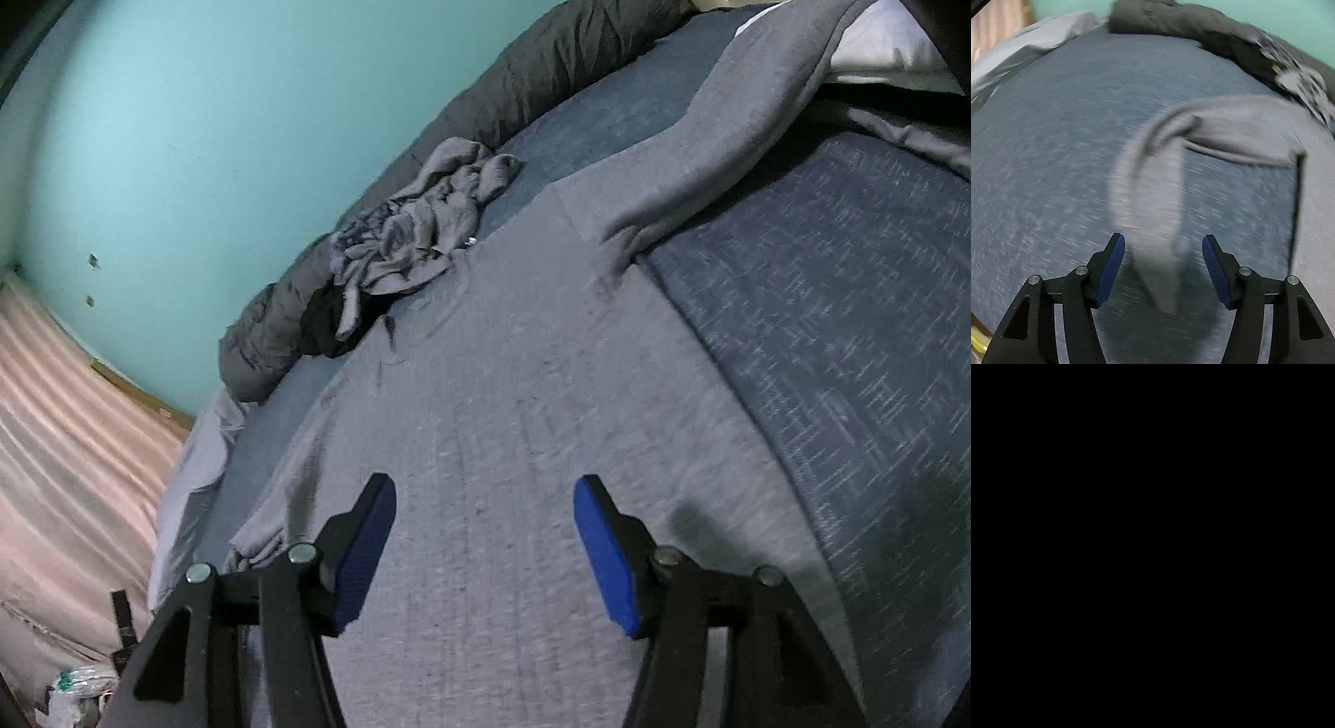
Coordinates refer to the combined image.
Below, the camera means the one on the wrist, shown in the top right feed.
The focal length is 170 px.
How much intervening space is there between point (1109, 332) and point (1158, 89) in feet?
1.348

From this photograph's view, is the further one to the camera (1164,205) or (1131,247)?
(1164,205)

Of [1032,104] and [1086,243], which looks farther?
[1032,104]

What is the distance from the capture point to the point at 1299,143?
0.895 ft

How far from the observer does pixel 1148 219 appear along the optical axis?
0.192 metres

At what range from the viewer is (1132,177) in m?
0.216

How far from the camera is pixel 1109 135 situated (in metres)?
0.258

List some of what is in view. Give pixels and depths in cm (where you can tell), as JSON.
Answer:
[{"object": "sweatshirt", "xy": [1246, 135], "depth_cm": 24.7}, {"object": "pale sheet", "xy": [1008, 56]}]

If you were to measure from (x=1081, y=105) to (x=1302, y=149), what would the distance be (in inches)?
18.63

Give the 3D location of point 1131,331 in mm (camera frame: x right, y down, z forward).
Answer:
(-26, 159, 132)

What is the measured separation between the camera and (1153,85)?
0.332 metres

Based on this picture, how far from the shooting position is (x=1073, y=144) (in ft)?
0.811

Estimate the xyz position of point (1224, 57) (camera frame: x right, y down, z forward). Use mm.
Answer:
(249, -460, 466)

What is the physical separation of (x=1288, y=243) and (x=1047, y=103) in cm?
53.0

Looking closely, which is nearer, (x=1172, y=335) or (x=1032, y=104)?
(x=1172, y=335)

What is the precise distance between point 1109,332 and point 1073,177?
20.2 cm

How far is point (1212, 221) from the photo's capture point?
0.664 ft

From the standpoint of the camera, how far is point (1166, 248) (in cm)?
18.0
